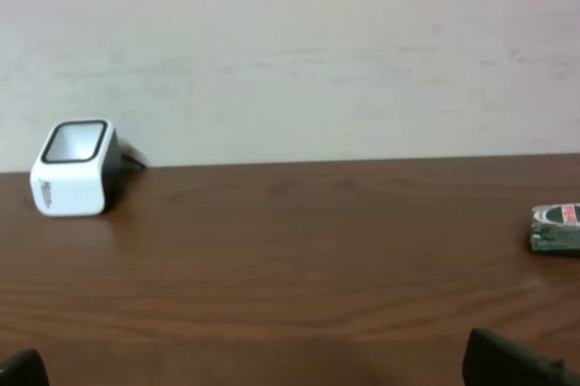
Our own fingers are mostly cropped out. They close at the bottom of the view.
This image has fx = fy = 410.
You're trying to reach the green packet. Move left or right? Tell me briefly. Looks like right.
